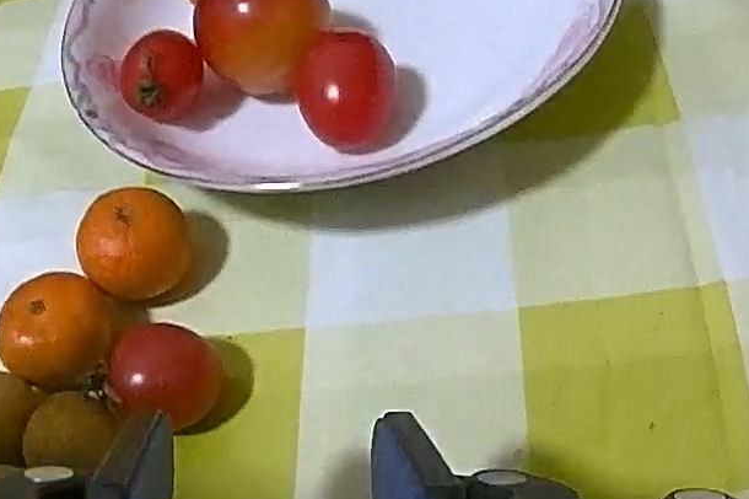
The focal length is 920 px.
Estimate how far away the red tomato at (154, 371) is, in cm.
23.6
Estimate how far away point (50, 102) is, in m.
0.33
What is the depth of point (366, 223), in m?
0.26
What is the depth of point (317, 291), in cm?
25.2
